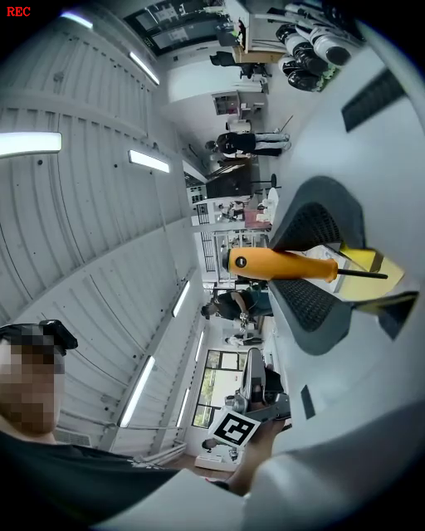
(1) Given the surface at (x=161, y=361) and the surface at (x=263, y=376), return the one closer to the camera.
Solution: the surface at (x=263, y=376)
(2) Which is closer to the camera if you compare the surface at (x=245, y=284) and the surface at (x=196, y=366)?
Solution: the surface at (x=245, y=284)
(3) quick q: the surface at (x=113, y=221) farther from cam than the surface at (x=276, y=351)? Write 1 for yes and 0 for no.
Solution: 1
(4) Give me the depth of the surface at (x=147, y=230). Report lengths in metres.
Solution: 2.36 m
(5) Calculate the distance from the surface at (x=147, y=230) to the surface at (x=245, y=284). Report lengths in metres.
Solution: 2.84 m
